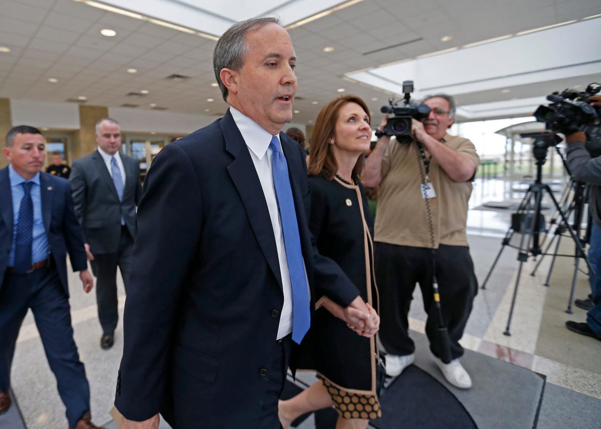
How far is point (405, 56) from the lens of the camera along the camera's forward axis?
749 centimetres

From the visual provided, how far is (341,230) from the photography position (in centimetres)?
133

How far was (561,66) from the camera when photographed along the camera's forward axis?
0.92m

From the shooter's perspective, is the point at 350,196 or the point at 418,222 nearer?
the point at 350,196

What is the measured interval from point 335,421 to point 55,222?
6.38 ft

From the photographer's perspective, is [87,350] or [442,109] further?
[87,350]

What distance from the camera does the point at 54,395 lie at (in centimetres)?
202

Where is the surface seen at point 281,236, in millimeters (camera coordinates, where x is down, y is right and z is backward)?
(64, -54, -957)

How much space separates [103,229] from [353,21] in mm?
5023

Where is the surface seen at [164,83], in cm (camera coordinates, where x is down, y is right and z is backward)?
(-359, -372, -902)

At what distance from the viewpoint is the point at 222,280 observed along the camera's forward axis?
2.80ft

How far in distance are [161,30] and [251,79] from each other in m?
5.84

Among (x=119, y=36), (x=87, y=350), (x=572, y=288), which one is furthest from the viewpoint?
(x=119, y=36)

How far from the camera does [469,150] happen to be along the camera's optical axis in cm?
184

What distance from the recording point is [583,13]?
0.77 meters

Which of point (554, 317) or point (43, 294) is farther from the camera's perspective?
point (43, 294)

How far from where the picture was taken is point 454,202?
1.86m

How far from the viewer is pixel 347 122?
1407 mm

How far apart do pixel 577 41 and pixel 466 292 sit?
1396 millimetres

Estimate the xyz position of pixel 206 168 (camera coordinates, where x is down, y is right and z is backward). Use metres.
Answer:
(-0.11, -0.23, -0.81)

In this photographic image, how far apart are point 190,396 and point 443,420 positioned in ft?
4.70

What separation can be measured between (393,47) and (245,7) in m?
3.09

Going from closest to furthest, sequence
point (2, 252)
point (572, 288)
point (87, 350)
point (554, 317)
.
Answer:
1. point (572, 288)
2. point (554, 317)
3. point (2, 252)
4. point (87, 350)
